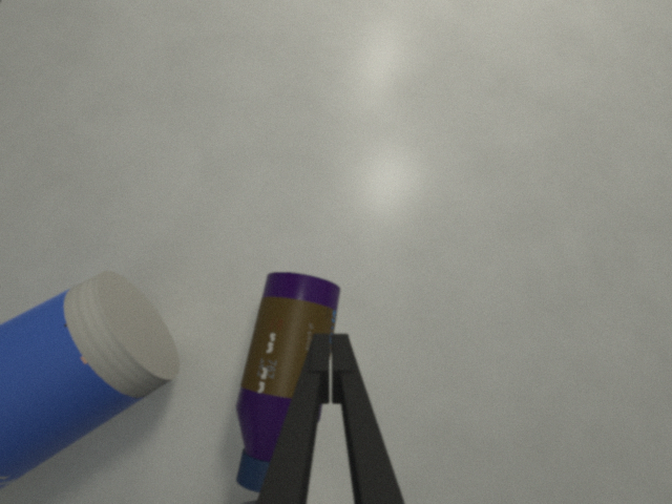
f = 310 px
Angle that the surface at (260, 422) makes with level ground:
31°
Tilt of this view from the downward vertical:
20°
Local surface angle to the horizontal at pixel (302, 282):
1°
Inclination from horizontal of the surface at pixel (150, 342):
90°
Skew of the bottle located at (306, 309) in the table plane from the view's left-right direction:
81°
